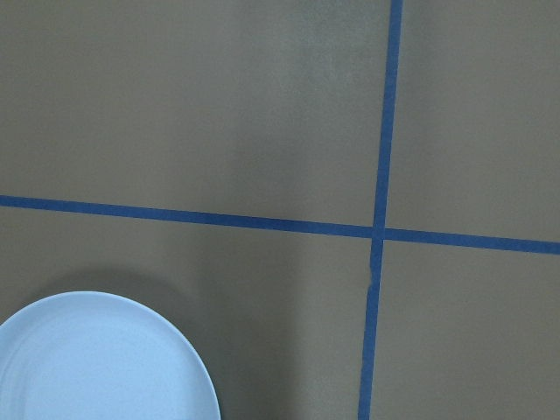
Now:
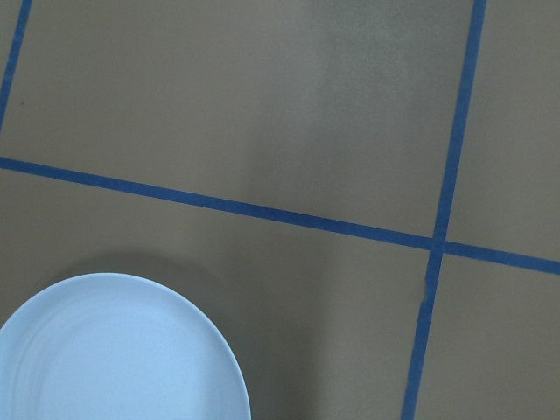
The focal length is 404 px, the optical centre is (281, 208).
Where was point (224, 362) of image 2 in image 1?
[191, 363]
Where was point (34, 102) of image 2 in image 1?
out of view
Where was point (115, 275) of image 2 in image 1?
[81, 292]
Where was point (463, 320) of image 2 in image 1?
[408, 300]
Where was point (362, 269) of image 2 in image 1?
[312, 263]
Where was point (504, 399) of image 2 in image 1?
[451, 368]
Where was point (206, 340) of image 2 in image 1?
[173, 344]
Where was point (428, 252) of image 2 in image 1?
[370, 240]
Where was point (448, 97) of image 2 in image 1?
[375, 95]
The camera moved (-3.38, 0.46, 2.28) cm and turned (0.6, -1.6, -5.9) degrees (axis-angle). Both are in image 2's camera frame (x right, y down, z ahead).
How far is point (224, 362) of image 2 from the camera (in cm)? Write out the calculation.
Match in image 1: (191, 363)
Lens distortion: small
With the camera's turn undone = (191, 363) rotated by (-0.6, 1.6, 5.9) degrees = (187, 357)
Parallax in x = 187 - 224 = -37 px
Pixels from centre = 187 - 281 = -94 px
Depth = (focal length · move right - pixels from centre · move ahead) / parallax = (404 · (-3.38) - (-94) · 2.28) / (-37) = (-1365.52 - (-214.32)) / (-37) = -1151.2 / (-37) = 31.1 cm
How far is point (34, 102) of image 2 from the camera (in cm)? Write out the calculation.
Match in image 1: out of view, so can't triangulate
Depth by eye ≈ 36.9 cm
